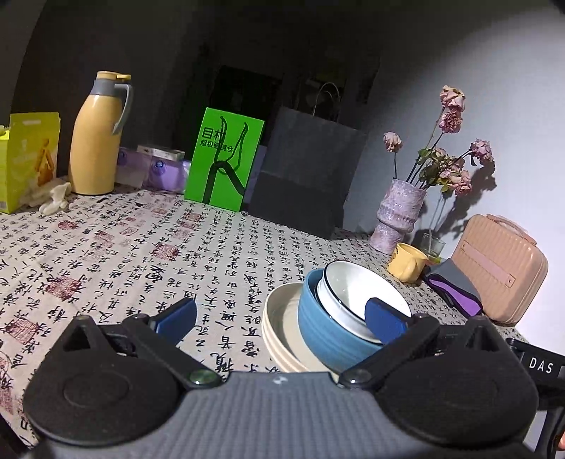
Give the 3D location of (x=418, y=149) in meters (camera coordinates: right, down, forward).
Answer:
(0.785, -0.491, 1.307)

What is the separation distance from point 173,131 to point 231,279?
3.47 meters

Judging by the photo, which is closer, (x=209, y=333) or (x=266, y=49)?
(x=209, y=333)

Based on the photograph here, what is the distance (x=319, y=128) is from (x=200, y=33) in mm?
3089

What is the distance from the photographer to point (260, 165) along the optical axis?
2.626ft

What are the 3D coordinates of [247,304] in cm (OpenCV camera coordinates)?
(-5.0, 10.1, 37.2)

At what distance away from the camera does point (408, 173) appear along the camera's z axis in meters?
1.39

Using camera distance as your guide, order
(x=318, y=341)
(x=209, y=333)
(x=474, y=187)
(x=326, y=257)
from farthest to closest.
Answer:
(x=474, y=187) → (x=326, y=257) → (x=209, y=333) → (x=318, y=341)

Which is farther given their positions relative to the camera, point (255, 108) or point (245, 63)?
point (255, 108)

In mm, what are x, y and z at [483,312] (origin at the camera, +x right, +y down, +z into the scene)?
(579, 223, 569)

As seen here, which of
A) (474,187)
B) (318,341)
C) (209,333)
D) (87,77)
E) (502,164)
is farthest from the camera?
(87,77)

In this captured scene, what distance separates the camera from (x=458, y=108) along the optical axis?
529mm

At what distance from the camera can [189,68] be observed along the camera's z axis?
2.76 m

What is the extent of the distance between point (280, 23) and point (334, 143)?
11.517 feet

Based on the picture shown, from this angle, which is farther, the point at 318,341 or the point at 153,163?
the point at 153,163

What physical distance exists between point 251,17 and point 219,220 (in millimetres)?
3828

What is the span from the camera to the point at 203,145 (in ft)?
2.28

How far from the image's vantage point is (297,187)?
2.422ft

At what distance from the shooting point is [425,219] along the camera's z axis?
3.754 ft

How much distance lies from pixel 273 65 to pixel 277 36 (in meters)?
0.54

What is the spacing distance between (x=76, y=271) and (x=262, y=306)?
281mm

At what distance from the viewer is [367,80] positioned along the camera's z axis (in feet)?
7.36

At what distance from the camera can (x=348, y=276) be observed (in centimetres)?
32.6
